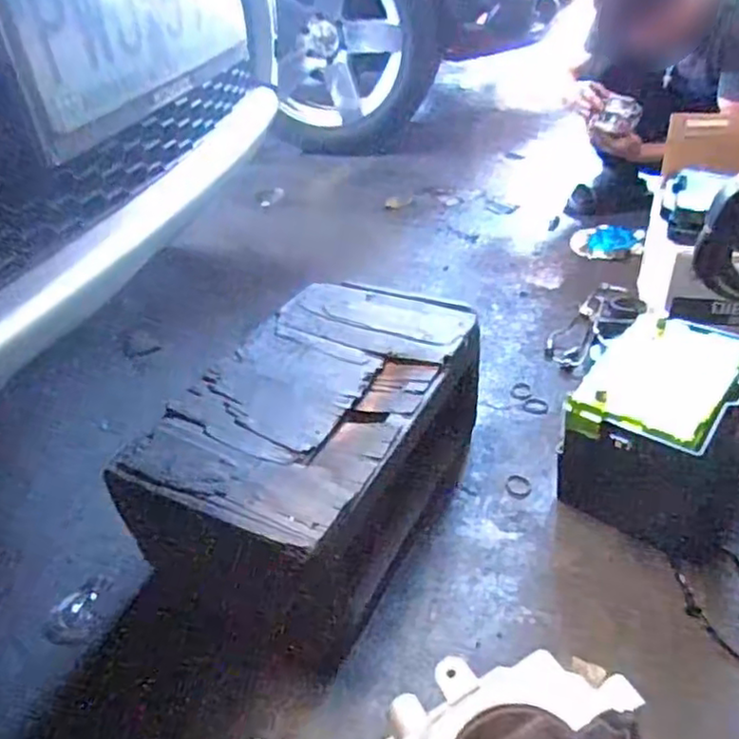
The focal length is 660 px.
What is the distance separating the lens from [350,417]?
89.6 centimetres

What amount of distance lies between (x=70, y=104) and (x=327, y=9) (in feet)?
6.214

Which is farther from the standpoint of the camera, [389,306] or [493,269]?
[493,269]

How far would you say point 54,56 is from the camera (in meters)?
0.500

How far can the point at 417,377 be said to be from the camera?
36.71 inches

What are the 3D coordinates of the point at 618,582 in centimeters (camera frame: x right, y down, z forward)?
(34.3, 29.4, 90.8)

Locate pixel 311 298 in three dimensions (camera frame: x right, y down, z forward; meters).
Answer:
(-0.096, -0.116, 1.079)

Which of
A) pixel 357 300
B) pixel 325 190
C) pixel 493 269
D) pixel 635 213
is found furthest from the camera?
pixel 325 190

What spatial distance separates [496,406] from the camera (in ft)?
3.934

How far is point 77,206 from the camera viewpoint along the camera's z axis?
63.8 cm

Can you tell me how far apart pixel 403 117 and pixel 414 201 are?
1.335ft

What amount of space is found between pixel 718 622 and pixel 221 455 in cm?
66.6

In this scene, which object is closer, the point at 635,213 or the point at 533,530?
the point at 533,530

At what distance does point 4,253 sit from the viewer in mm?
574

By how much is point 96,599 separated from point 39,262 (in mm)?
533

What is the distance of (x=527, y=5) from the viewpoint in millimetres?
2177

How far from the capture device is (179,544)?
2.579 ft

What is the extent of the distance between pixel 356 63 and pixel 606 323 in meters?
1.423

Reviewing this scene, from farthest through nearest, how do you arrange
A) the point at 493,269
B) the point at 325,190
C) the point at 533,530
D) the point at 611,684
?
the point at 325,190, the point at 493,269, the point at 533,530, the point at 611,684

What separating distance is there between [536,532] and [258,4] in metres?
0.902

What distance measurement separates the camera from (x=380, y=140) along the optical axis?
2293mm

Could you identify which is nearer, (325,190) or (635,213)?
(635,213)

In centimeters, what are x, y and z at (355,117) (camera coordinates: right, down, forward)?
(-4.7, -85.3, 223.1)
